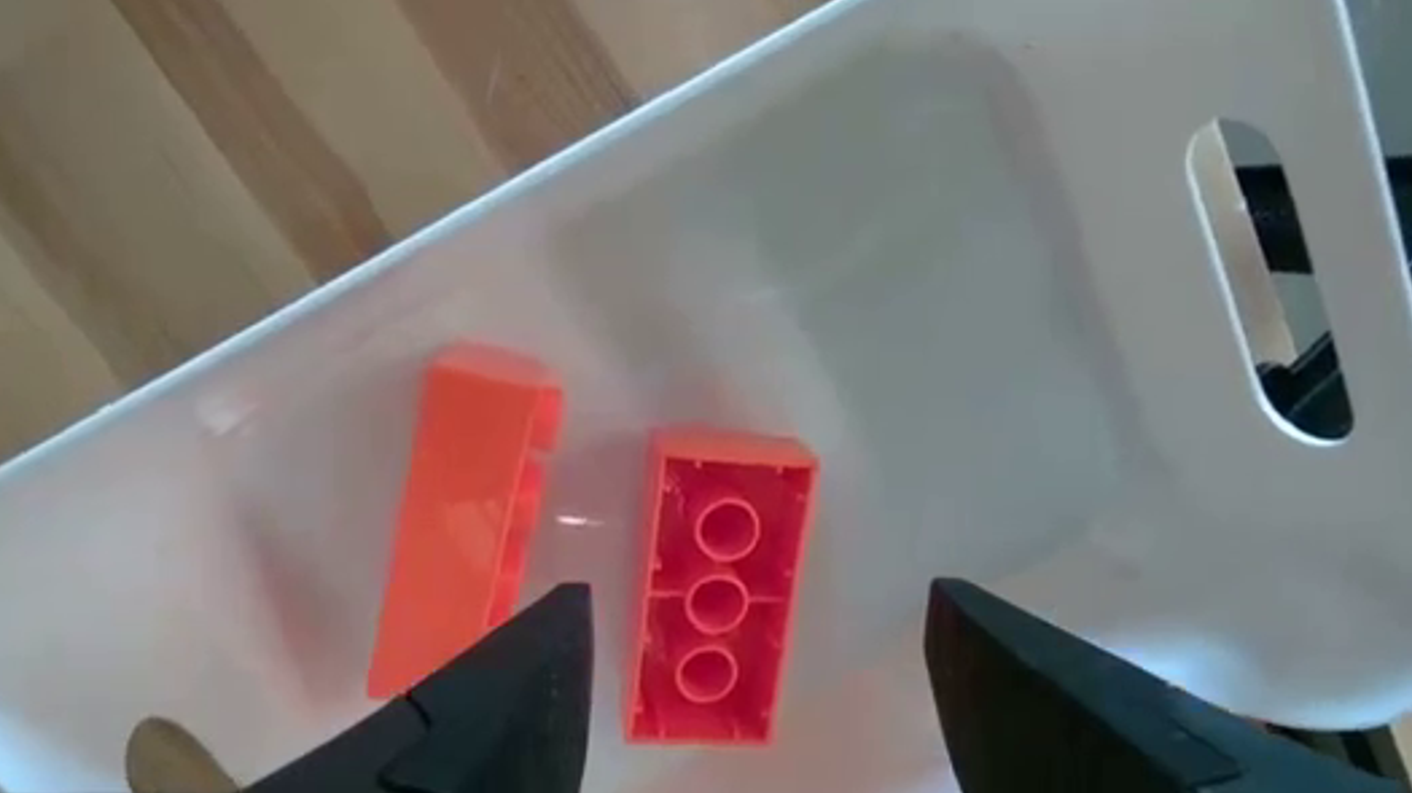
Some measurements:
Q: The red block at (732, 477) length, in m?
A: 0.066m.
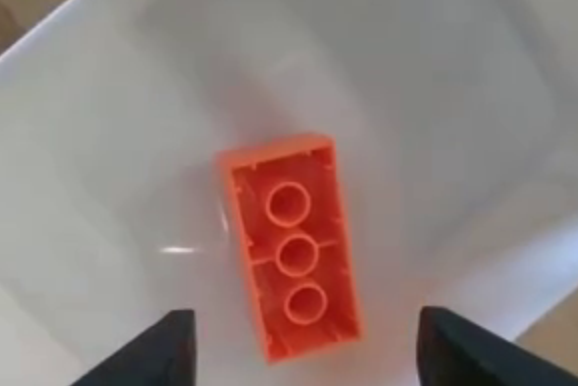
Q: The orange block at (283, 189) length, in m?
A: 0.066m.
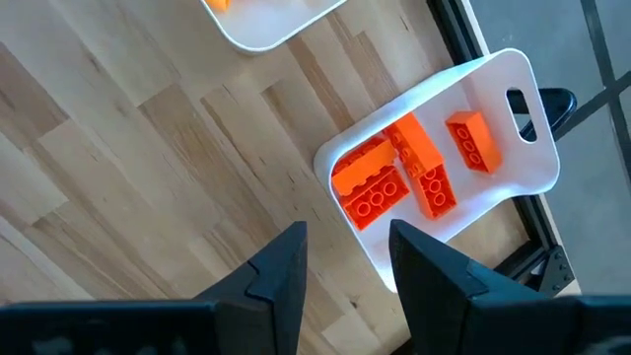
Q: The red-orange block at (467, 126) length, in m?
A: 0.071m.
